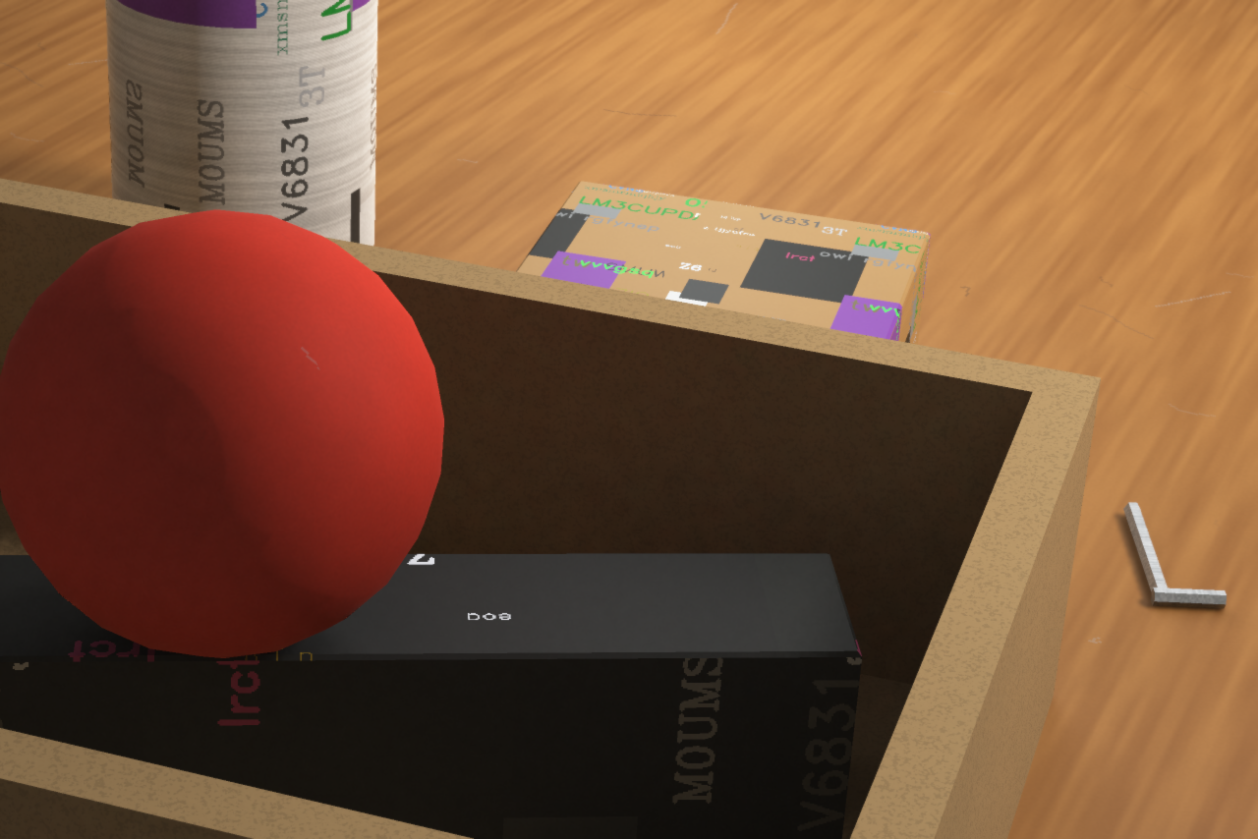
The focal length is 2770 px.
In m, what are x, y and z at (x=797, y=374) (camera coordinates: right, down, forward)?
(0.034, -0.009, 0.554)

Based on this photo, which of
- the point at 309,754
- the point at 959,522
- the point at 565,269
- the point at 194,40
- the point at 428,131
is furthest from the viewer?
the point at 428,131

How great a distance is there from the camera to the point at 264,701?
1.622 ft

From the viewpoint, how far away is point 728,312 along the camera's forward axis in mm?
564

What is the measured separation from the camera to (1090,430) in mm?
546

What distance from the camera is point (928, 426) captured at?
0.550 m

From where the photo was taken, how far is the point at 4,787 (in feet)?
1.341

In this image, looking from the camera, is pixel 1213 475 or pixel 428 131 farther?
pixel 428 131

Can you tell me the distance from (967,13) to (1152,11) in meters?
0.068

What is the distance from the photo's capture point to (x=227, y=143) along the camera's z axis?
702 mm

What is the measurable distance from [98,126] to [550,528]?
0.305m

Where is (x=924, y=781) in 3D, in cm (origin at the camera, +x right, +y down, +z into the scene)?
(4.5, 5.5, 42.1)

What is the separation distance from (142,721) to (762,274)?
0.693 feet

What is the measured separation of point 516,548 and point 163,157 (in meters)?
0.177

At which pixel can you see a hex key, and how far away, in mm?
(1156,573), 623 mm

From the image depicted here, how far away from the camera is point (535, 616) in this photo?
1.663 feet

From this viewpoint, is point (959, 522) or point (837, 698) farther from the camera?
point (959, 522)

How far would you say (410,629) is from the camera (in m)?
0.501
